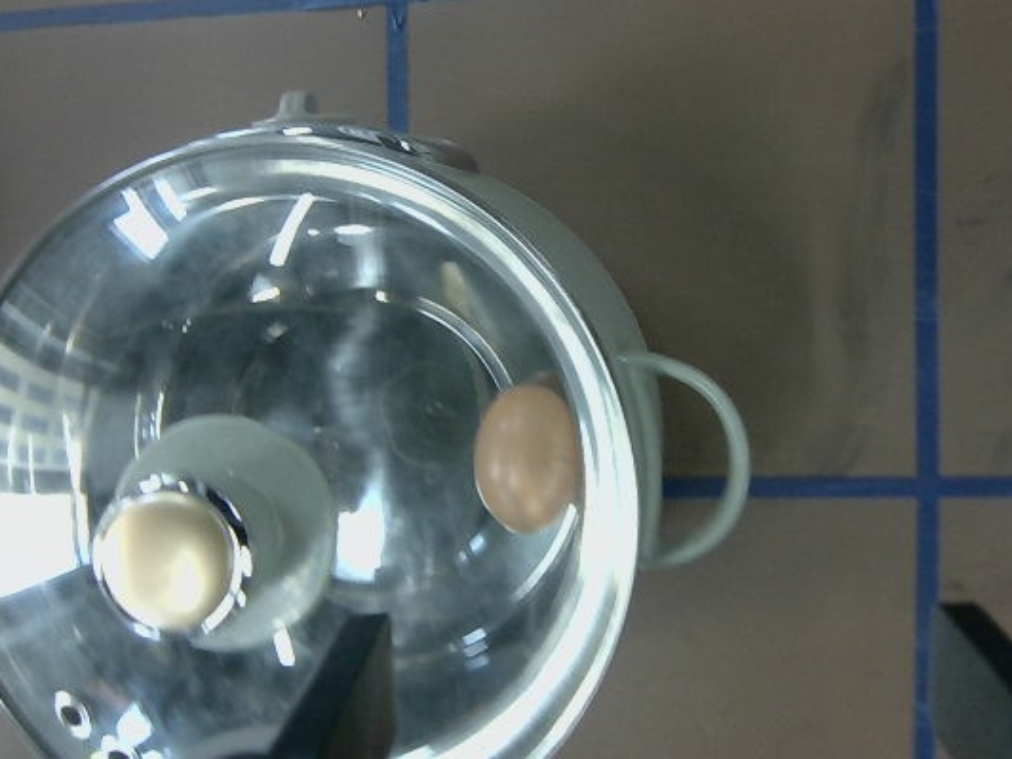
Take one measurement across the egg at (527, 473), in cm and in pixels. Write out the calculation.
True size: about 5.6 cm
Endpoints: (527, 385), (527, 531)
Size in the image = 531 - 385 = 146 px
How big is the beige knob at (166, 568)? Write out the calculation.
True size: about 3.5 cm
Endpoints: (166, 491), (166, 630)
Size in the image = 630 - 491 = 139 px
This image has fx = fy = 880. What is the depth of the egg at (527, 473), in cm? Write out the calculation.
Distance = focal length * true size / size in the image = 880 * 5.6 / 146 = 33.8 cm
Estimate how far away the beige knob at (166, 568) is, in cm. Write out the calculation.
Distance = focal length * true size / size in the image = 880 * 3.5 / 139 = 22.2 cm
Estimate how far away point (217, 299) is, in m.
0.343
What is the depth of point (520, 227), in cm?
28.3
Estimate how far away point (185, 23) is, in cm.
42.7
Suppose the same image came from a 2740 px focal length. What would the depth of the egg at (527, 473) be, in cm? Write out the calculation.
Distance = focal length * true size / size in the image = 2740 * 5.6 / 146 = 105.1 cm
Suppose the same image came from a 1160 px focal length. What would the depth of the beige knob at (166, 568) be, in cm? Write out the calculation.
Distance = focal length * true size / size in the image = 1160 * 3.5 / 139 = 29.2 cm
